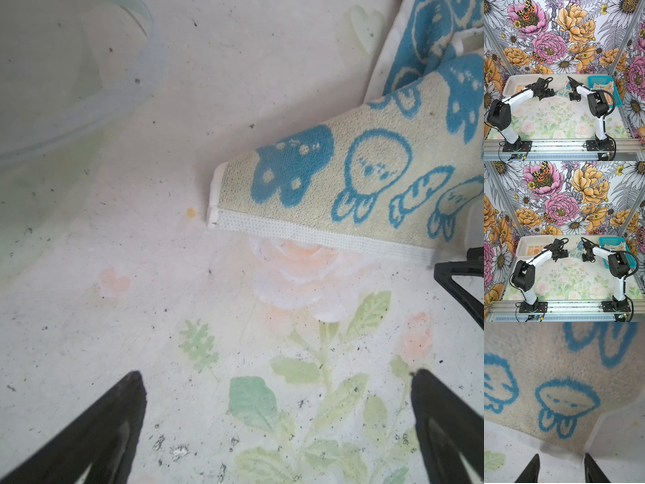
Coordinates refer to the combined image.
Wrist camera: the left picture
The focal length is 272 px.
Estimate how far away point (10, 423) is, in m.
0.150
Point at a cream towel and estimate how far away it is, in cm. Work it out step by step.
Pixel: (384, 168)
Endpoints: (353, 249), (389, 32)
Span in pixels = √((389 − 353)² + (249 − 32)²) = 220 px
Physical span ≈ 17.1 cm
Depth = focal length × physical span / span in pixels = 272 × 17.1 / 220 = 21.1 cm
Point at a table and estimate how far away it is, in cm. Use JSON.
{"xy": [112, 293], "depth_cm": 16.4}
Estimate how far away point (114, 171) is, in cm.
16.1
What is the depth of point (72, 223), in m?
0.155
